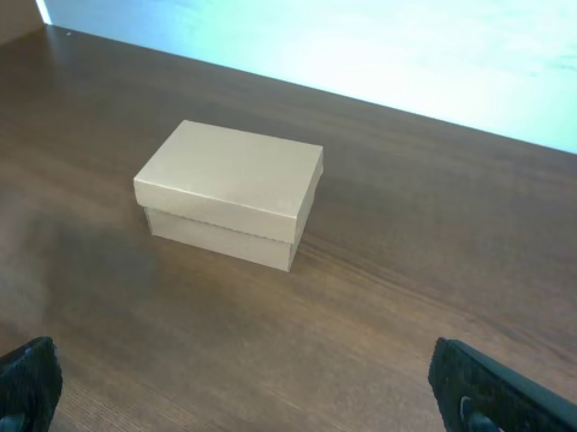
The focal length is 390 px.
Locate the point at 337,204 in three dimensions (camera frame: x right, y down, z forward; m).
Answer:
(0.069, -0.017, 0.583)

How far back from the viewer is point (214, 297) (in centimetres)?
45.6

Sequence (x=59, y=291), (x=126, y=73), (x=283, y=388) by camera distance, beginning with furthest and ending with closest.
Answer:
(x=126, y=73) > (x=59, y=291) > (x=283, y=388)

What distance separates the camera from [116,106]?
29.05 inches

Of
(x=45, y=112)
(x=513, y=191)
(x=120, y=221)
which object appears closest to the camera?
(x=120, y=221)

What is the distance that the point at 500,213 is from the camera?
594 mm

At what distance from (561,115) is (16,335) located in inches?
33.55

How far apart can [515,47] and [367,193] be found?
0.333 metres

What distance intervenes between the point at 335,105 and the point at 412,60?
0.507 ft

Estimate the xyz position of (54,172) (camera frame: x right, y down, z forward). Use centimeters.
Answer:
(-37.6, -7.1, 59.0)

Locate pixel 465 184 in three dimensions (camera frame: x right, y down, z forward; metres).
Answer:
(0.272, -0.049, 0.633)

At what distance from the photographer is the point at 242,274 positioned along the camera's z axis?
19.01 inches

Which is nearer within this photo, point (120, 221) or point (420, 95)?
point (120, 221)

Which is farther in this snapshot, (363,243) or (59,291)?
(363,243)

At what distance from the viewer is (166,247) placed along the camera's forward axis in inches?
19.79

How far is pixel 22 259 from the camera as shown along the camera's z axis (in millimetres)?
470

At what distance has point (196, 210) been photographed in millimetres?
449

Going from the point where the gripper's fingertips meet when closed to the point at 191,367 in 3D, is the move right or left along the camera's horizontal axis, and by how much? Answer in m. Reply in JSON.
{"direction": "left", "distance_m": 0.091}

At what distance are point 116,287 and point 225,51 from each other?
604mm

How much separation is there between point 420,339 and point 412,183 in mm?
267

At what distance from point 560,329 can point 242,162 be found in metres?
0.407

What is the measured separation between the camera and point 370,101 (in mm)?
797

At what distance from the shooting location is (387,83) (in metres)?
0.761

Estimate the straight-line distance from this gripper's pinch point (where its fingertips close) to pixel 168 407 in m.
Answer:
0.329

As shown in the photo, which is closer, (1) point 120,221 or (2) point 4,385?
(2) point 4,385

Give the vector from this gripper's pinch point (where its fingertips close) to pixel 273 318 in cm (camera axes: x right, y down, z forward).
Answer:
(-0.8, 8.2, 34.9)

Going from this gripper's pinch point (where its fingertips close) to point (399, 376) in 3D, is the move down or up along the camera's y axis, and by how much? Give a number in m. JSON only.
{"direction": "down", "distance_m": 0.129}
